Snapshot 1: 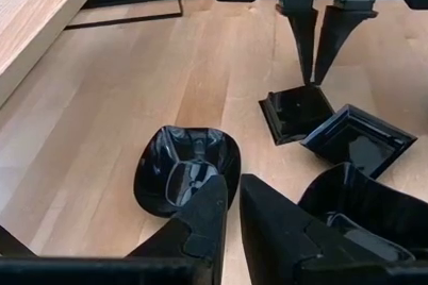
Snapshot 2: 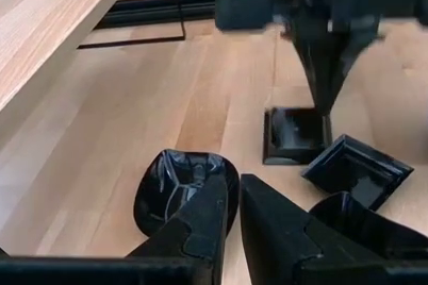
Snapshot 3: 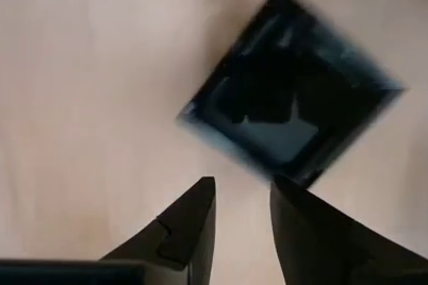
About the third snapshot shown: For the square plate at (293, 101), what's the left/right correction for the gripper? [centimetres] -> 3.0 cm right.
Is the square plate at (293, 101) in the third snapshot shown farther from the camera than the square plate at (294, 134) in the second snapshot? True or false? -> False.
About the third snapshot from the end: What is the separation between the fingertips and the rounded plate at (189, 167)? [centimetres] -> Around 16.7 cm.
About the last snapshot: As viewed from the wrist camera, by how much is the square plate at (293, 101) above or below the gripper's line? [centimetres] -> 1.6 cm up.
